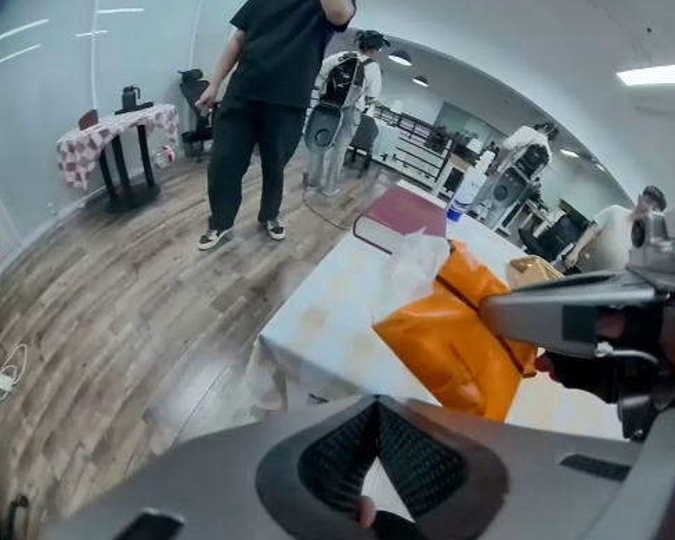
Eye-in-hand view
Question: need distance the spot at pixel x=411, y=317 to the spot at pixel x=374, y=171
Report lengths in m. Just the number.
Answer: 3.58

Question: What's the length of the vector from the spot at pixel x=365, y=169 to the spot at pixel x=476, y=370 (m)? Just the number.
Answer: 3.37

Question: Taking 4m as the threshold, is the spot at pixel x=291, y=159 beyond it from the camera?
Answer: No

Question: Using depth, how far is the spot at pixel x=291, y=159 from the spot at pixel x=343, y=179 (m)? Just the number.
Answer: 0.81

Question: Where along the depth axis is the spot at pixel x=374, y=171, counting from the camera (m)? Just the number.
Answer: 3.25

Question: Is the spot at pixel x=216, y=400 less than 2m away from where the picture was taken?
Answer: Yes

